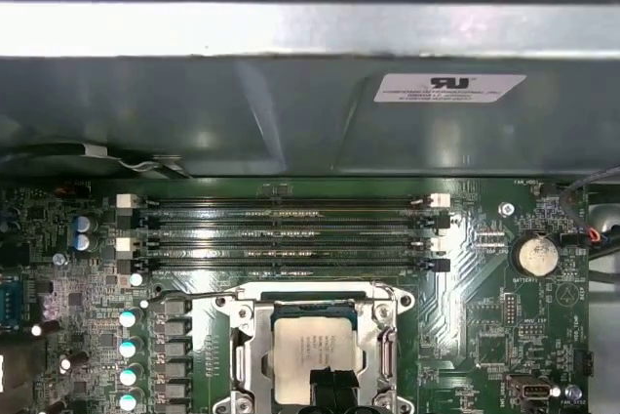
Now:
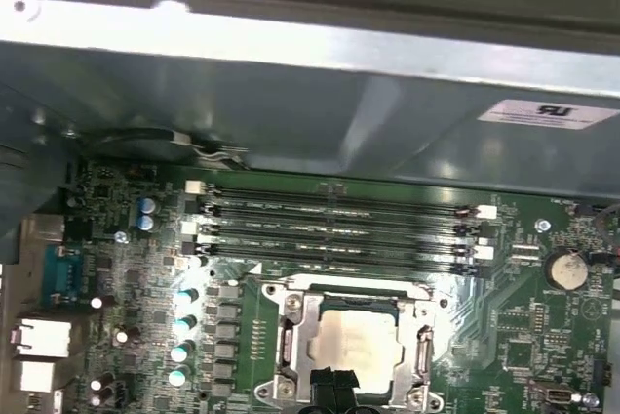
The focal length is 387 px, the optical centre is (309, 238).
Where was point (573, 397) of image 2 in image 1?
[552, 392]
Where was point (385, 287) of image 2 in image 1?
[341, 289]
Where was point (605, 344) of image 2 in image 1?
[585, 331]
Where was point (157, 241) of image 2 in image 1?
[98, 260]
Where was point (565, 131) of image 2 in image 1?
[481, 105]
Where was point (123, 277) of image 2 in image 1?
[65, 301]
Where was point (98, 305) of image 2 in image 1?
[38, 332]
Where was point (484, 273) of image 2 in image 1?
[443, 266]
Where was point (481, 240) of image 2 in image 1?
[439, 231]
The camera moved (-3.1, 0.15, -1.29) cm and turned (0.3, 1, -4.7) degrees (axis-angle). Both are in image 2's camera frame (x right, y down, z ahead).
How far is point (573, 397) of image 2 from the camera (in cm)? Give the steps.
Same point in image 1: (552, 392)
Lens distortion: small
With the camera's turn undone = (552, 392) rotated by (-0.3, -1, 4.7) degrees = (530, 412)
Disparity in x = 530 − 573 = -43 px
Pixels from centre = 530 − 309 = 221 px
Depth = (focal length × move right − pixels from centre × move ahead) / disparity = (387 × (-3.1) − 221 × (-1.29)) / (-43) = (-1199.7 − (-285.09)) / (-43) = -914.61 / (-43) = 21.3 cm
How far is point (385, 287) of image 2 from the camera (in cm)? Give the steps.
Same point in image 1: (341, 289)
Lens distortion: small
With the camera's turn undone = (341, 289) rotated by (-0.3, -1, 4.7) degrees = (330, 293)
Disparity in x = 330 − 385 = -55 px
Pixels from centre = 330 − 309 = 21 px
Depth = (focal length × move right − pixels from centre × move ahead) / disparity = (387 × (-3.1) − 21 × (-1.29)) / (-55) = (-1199.7 − (-27.09)) / (-55) = -1172.61 / (-55) = 21.3 cm
